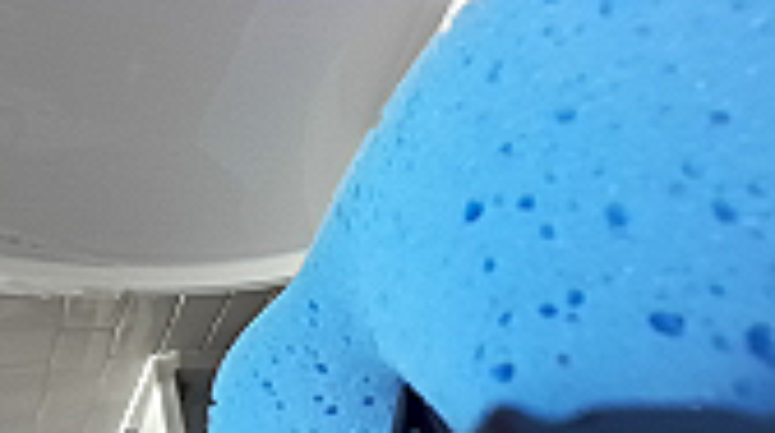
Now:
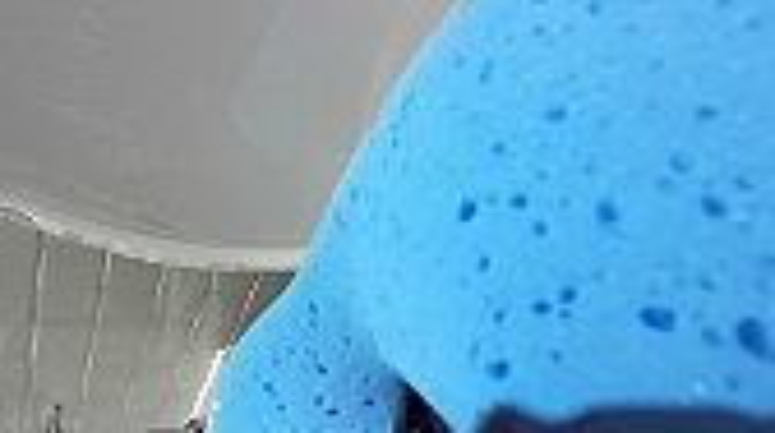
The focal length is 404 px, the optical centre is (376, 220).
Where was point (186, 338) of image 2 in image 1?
[110, 346]
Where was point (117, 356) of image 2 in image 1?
[24, 370]
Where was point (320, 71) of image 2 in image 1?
[227, 37]
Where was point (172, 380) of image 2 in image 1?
[97, 390]
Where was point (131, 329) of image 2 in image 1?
[39, 339]
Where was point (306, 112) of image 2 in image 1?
[211, 93]
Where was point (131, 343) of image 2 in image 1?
[40, 354]
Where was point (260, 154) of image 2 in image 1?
[148, 148]
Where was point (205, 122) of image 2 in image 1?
[55, 103]
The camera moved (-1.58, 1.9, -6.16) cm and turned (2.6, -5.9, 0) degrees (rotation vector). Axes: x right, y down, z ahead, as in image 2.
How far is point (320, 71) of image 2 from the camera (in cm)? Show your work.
Match in image 1: (227, 37)
Lens distortion: small
Without the rotation = (227, 37) rotated by (-2.6, 5.9, 0) degrees = (275, 64)
Disparity in x = 275 - 320 = -45 px
Pixels from centre = 275 - 376 = -101 px
Depth = (focal length * move right - pixels from centre * move ahead) / disparity = (404 * (-1.58) - (-101) * (-6.16)) / (-45) = (-638.32 - 622.16) / (-45) = -1260.48 / (-45) = 28.0 cm
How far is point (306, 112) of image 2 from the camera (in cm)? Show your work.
Match in image 1: (211, 93)
Lens distortion: small
Without the rotation = (211, 93) rotated by (-2.6, 5.9, 0) degrees = (259, 117)
Disparity in x = 259 - 306 = -47 px
Pixels from centre = 259 - 376 = -117 px
Depth = (focal length * move right - pixels from centre * move ahead) / disparity = (404 * (-1.58) - (-117) * (-6.16)) / (-47) = (-638.32 - 720.72) / (-47) = -1359.04 / (-47) = 28.9 cm
